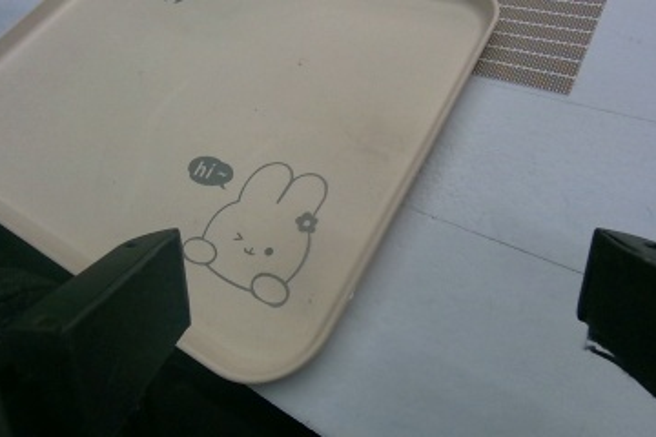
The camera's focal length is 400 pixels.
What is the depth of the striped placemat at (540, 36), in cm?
23.7
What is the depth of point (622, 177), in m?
0.18
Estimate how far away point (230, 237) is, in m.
0.21
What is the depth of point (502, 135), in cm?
20.6
